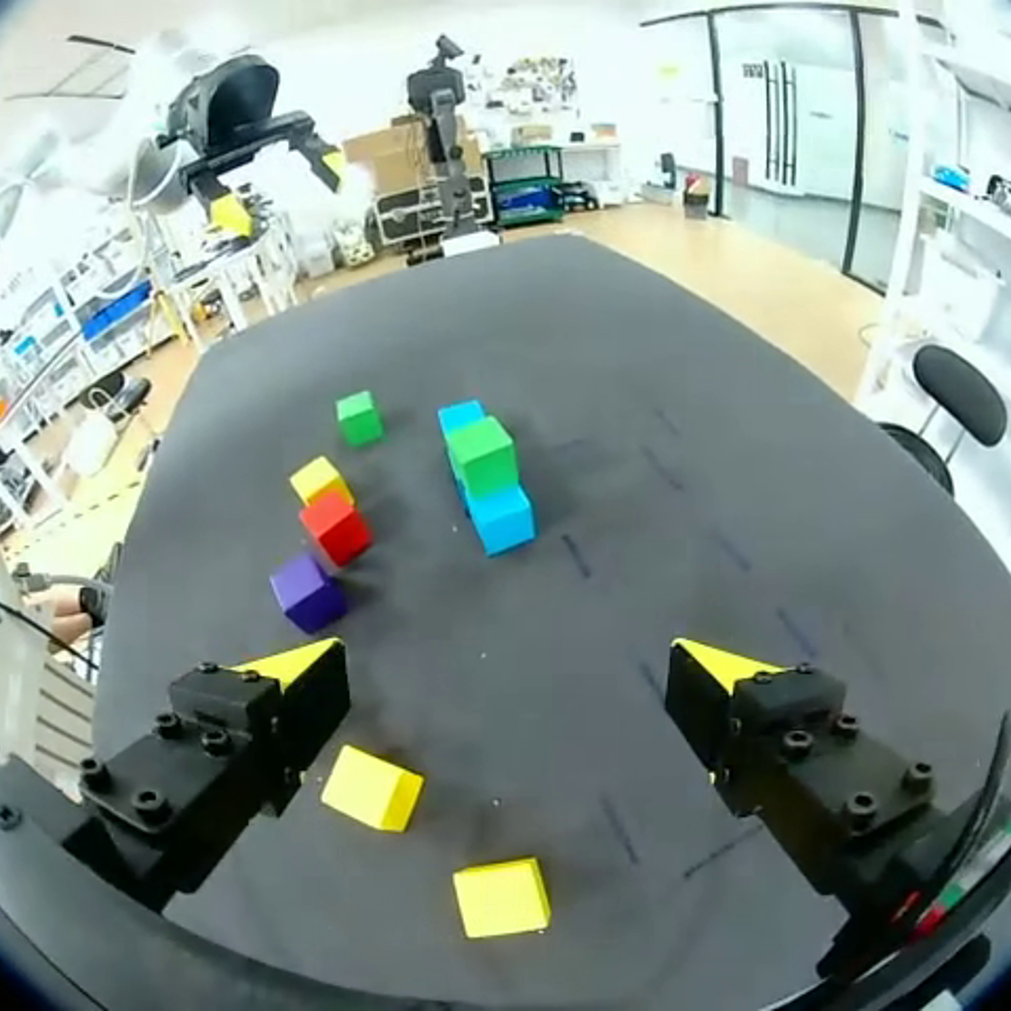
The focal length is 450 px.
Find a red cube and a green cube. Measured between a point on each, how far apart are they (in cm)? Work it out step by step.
Red cube: at (329, 517), depth ≈ 25.2 cm
Green cube: at (483, 462), depth ≈ 23.4 cm
Offset in the image plane ≈ 10.1 cm
Depth offset = 25.2 - 23.4 = 1.8 cm
Total distance = sqrt(offset in the image plane^2 + depth offset^2) = sqrt(10.1^2 + 1.8^2) = 10.3 cm
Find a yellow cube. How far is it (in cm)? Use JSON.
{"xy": [375, 790], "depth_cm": 14.4}
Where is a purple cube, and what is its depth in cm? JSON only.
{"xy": [310, 599], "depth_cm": 21.7}
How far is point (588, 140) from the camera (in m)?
3.362
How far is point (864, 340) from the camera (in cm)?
178.2
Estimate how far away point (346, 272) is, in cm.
311.6
